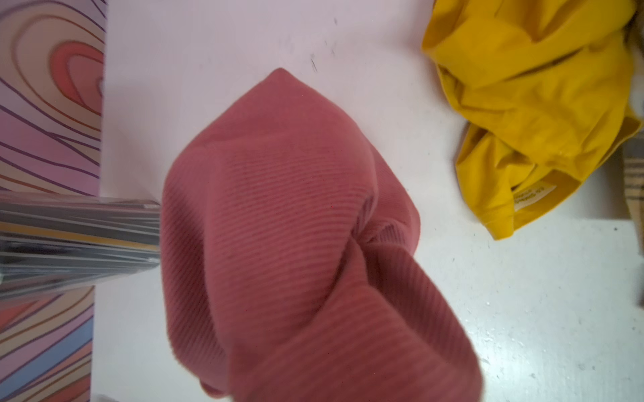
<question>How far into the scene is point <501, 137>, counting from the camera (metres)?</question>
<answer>Roughly 0.19 m.</answer>
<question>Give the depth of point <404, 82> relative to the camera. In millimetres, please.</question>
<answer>Roughly 240 mm.</answer>
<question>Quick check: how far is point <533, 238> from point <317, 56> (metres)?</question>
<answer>Roughly 0.28 m.</answer>
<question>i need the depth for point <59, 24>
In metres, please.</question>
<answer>Roughly 0.32 m.</answer>
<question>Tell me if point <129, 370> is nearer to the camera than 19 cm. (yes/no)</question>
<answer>No.</answer>
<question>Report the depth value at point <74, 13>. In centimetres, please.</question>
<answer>Roughly 34 cm.</answer>
